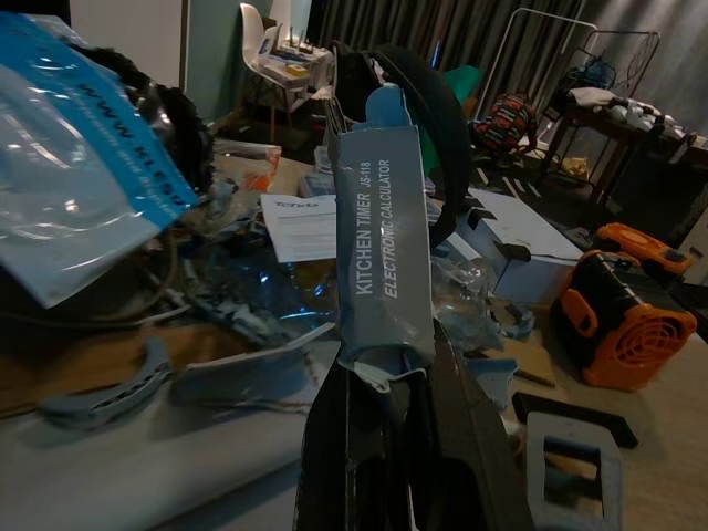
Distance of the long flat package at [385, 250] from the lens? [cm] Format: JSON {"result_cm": 8.7}
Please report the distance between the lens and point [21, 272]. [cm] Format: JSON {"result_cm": 19.2}
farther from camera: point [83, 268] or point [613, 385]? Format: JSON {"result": "point [613, 385]"}
